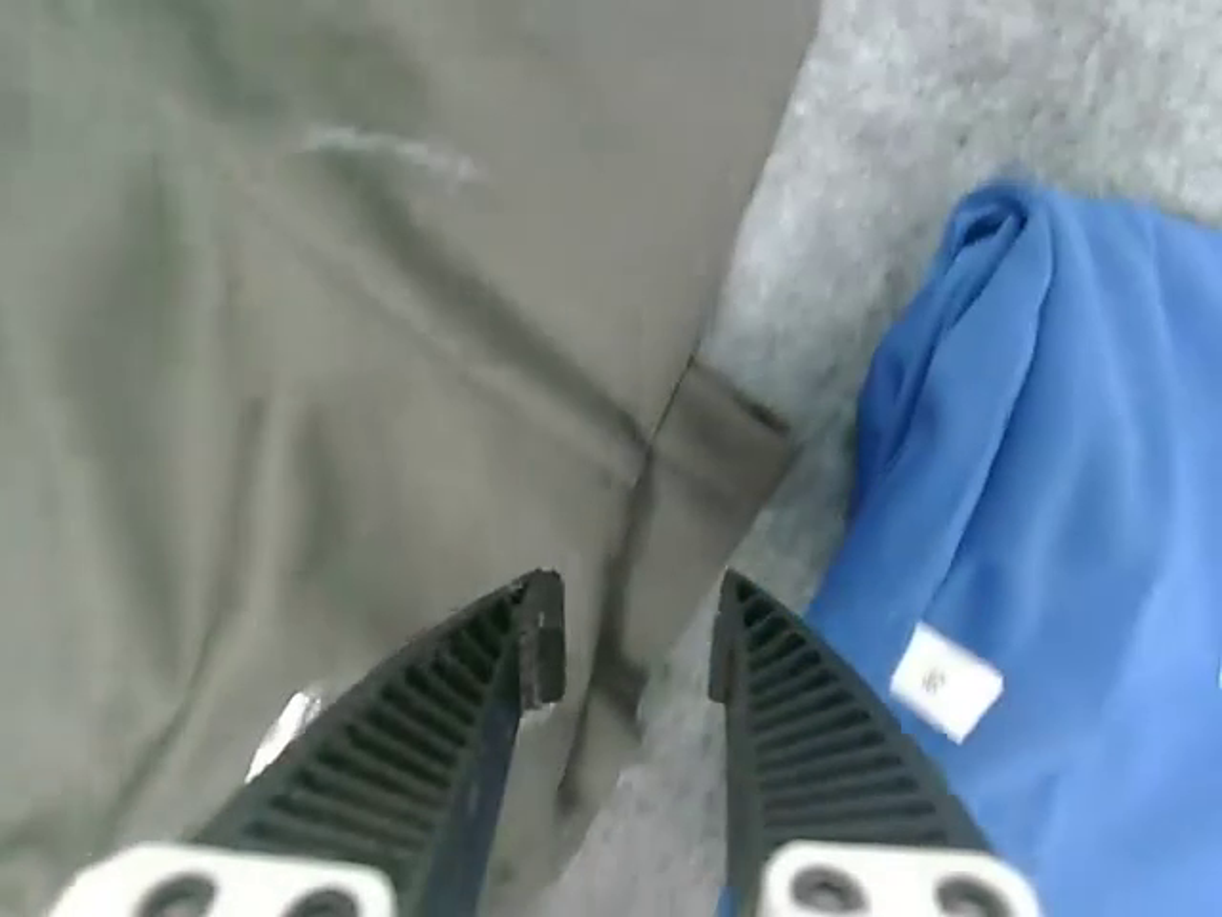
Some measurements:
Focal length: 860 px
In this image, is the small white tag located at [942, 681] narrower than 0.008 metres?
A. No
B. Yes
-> A
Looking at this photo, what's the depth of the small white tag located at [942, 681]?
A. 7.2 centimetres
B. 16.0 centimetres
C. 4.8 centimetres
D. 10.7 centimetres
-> B
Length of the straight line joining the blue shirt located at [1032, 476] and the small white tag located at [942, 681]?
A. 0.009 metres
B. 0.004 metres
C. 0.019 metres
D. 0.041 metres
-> D
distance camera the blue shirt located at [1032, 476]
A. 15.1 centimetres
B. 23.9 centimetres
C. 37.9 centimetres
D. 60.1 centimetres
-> A
